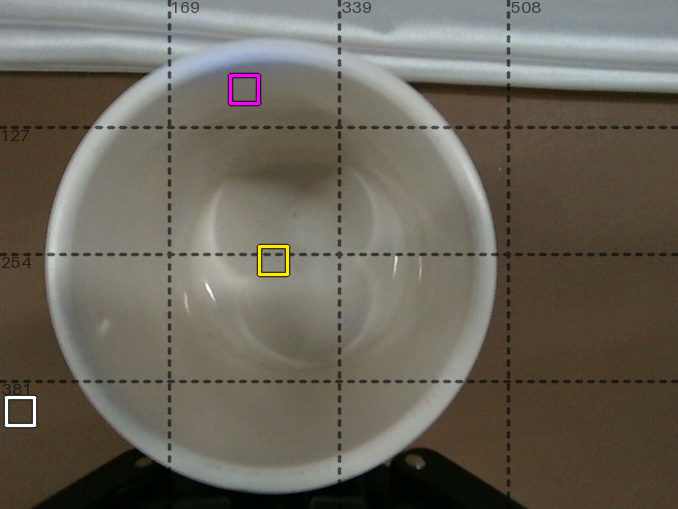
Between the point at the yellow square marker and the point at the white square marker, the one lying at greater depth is the point at the white square marker.
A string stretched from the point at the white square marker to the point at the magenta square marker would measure 23.8 centimeters.
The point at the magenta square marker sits 9.8 centimeters from the camera.
